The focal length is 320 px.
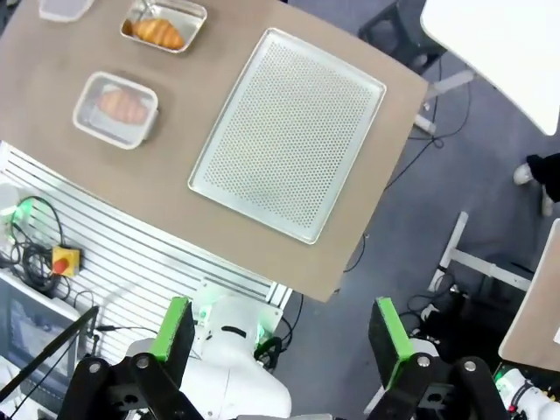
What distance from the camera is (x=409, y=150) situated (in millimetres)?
1607

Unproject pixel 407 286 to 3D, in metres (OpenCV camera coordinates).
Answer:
(0.730, 0.409, 1.702)

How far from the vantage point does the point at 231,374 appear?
1.587 feet

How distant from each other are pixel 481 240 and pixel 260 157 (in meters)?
1.701

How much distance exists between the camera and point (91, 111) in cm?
61.7

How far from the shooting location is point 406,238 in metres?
1.666

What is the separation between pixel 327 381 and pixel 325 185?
1.502 metres

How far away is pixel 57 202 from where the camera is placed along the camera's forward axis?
77.5 cm

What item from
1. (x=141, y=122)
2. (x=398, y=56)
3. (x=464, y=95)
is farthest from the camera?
(x=464, y=95)

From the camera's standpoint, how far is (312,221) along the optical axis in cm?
69.7

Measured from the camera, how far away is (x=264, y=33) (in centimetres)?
63.3

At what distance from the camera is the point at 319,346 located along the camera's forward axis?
169.2 cm

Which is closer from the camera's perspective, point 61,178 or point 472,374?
point 472,374

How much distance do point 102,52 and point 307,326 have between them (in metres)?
1.574

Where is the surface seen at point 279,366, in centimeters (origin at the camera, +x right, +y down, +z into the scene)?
(-0.7, 86.5, 168.5)

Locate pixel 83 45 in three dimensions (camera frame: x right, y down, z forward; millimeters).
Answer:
(-495, -429, 603)

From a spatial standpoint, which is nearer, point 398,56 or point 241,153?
point 241,153

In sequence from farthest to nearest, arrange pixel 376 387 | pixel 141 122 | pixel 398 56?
pixel 376 387 → pixel 398 56 → pixel 141 122

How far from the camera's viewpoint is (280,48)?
64.8cm

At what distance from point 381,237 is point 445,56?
116.5cm

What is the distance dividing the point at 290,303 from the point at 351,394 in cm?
77.9

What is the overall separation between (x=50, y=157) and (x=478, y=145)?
2.062m

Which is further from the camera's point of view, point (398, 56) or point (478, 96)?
point (478, 96)
